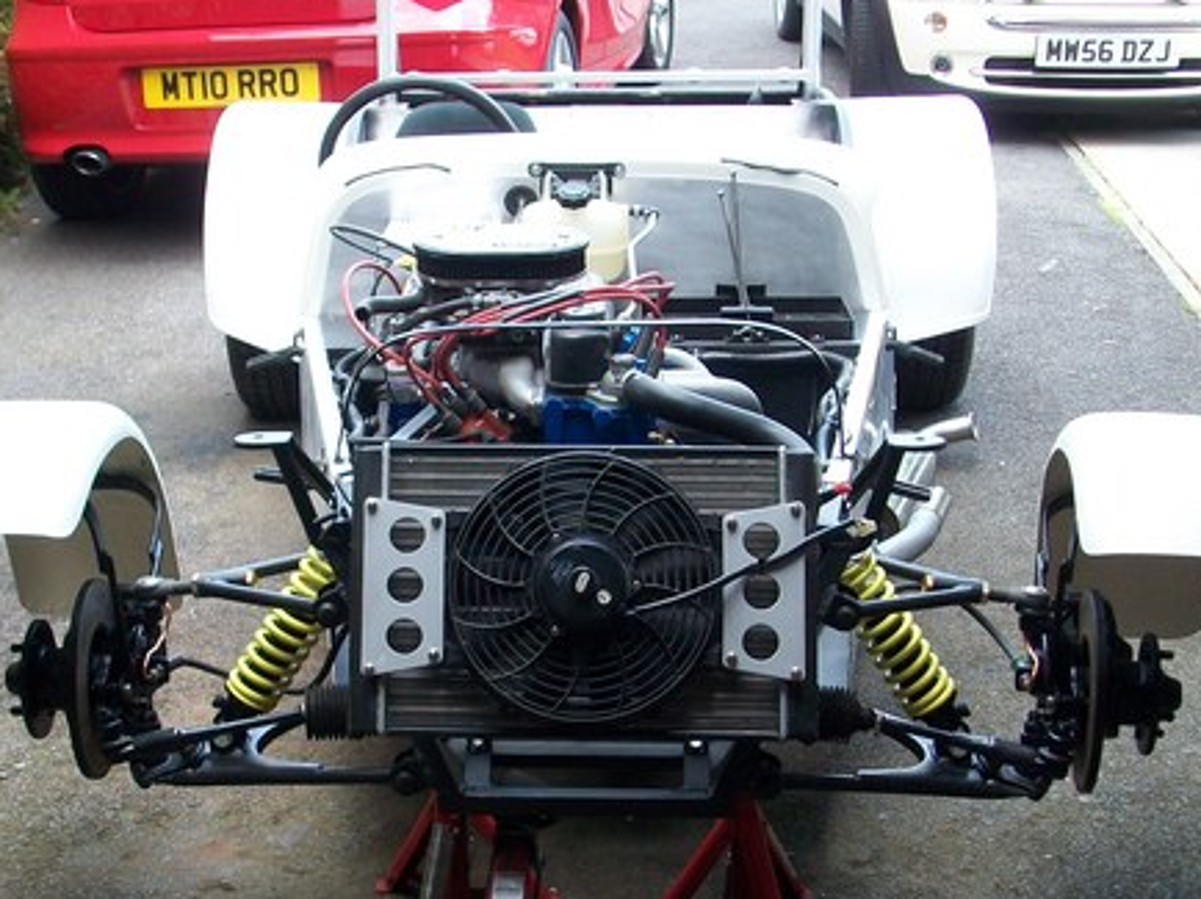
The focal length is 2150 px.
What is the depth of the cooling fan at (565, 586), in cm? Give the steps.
Opposite edges: (582, 450), (582, 724)
True size ≈ 30.3 cm
Apparent size = 724 − 450 = 274 px
Distance from the camera = focal length × true size / apparent size = 2150 × 30.3 / 274 = 237.8 cm
